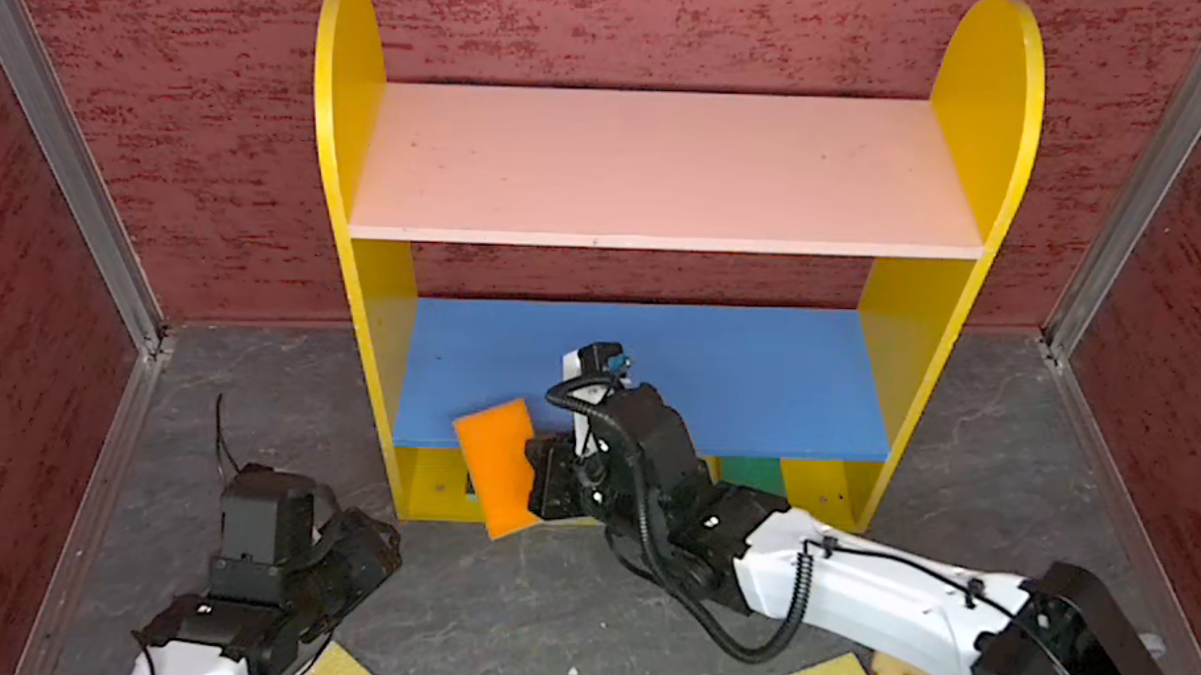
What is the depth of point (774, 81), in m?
0.99
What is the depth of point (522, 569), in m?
1.01
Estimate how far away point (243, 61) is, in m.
0.98
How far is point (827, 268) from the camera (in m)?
1.21
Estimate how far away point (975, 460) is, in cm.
111.8
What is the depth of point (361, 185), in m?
0.78
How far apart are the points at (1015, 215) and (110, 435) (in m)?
1.03
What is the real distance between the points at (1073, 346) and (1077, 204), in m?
0.22
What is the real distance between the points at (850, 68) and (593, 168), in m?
0.36
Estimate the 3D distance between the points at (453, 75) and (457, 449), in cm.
39.8
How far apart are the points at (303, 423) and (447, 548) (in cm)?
25.4
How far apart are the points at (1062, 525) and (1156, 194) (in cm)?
39.1
